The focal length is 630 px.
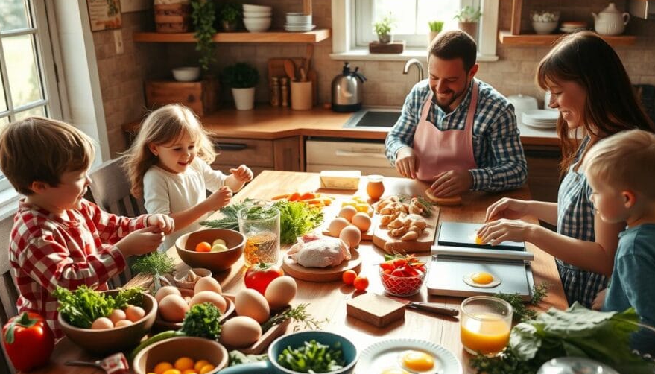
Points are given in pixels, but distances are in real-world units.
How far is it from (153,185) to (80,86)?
1342 mm

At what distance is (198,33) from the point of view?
11.3ft

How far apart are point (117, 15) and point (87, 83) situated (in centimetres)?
45

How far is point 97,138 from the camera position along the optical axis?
3.22 meters

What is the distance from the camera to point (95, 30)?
3.10m

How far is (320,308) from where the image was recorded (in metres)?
1.47

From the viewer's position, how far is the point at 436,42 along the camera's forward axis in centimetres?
234

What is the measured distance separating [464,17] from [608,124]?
1961 millimetres

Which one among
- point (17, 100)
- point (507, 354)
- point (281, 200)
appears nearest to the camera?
point (507, 354)

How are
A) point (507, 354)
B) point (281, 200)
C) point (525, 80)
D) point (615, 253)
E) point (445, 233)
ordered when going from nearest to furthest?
point (507, 354)
point (615, 253)
point (445, 233)
point (281, 200)
point (525, 80)

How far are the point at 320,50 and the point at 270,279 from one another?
2513 mm

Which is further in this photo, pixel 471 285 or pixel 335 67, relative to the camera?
pixel 335 67

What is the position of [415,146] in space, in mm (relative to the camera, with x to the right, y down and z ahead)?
(356, -164, 2540)

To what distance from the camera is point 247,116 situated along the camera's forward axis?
358 centimetres

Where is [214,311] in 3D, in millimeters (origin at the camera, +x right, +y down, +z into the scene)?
(-226, 249, 1250)

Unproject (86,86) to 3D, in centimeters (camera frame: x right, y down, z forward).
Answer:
(-119, -49, 312)

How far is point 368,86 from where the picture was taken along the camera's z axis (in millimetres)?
3771

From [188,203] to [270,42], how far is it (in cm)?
182

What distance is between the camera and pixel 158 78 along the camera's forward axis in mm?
3822

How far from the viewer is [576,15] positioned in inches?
133

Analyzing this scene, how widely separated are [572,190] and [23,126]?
1409mm

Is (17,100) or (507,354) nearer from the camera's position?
(507,354)

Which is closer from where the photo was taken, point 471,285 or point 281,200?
point 471,285
